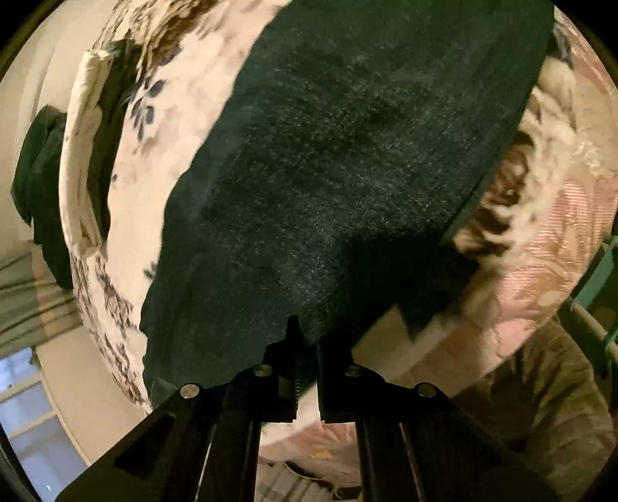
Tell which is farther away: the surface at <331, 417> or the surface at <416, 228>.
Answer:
the surface at <416, 228>
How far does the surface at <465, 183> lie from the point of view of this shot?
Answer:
approx. 8.6 cm
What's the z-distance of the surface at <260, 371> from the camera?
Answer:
approx. 8.1 cm
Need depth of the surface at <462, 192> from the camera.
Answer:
approx. 8.7 cm
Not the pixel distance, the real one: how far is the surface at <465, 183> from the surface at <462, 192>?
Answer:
approx. 0.4 cm
